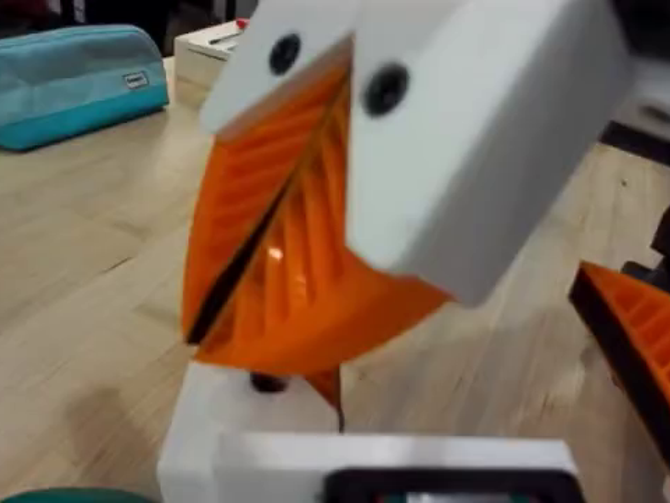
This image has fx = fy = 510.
teal pouch position in the image - (53, 84)
proximity winner point (92, 99) vs point (274, 425) - point (274, 425)
d_depth(point (423, 428), point (570, 162)) - 9 inches
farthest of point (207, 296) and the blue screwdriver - not in view
